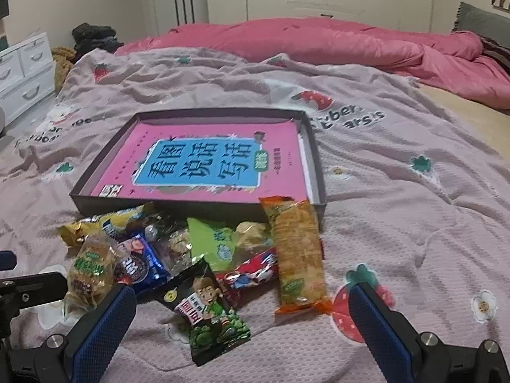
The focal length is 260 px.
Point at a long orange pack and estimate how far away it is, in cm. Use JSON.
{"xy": [298, 257], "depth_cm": 19.4}
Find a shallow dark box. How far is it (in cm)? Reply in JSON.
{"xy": [96, 202], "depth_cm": 26.8}
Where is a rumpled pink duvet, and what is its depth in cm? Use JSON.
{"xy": [331, 38], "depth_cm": 68.3}
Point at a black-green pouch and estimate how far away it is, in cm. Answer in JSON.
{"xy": [211, 312], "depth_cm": 18.1}
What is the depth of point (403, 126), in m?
0.379
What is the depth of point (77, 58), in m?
1.347
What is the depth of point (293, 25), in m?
1.095
